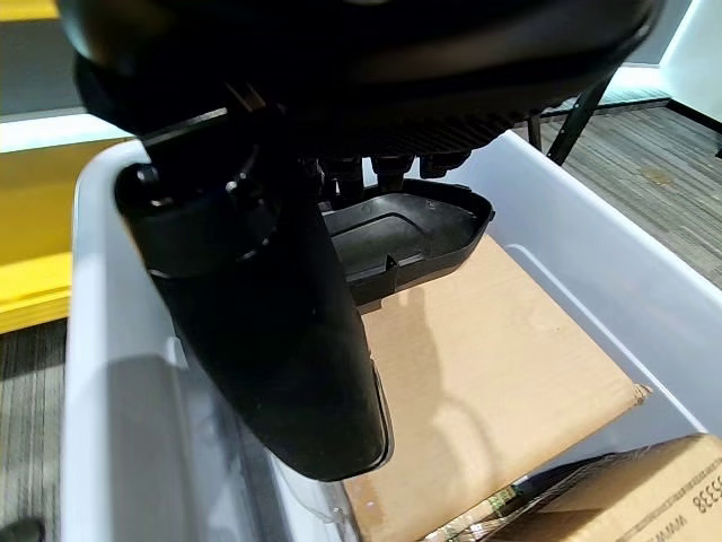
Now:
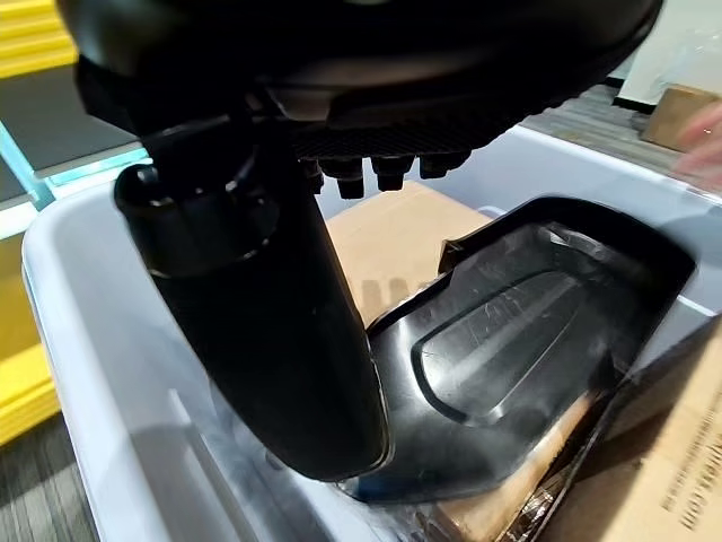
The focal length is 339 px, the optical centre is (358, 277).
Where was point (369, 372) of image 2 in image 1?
on the gripper
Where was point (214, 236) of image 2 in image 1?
on the gripper
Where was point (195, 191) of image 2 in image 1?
on the gripper
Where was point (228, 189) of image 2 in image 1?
on the gripper
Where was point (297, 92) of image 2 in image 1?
on the gripper
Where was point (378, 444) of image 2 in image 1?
on the gripper
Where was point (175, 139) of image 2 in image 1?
on the gripper
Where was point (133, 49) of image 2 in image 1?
on the gripper
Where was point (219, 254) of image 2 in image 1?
on the gripper
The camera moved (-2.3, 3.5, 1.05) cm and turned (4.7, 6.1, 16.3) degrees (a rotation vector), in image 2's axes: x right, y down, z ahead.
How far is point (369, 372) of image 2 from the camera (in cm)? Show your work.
Same point in image 1: it moves with the camera, so can't triangulate
Estimated depth ≈ 7.7 cm
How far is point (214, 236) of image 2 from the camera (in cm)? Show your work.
Same point in image 1: it moves with the camera, so can't triangulate
Estimated depth ≈ 5.2 cm
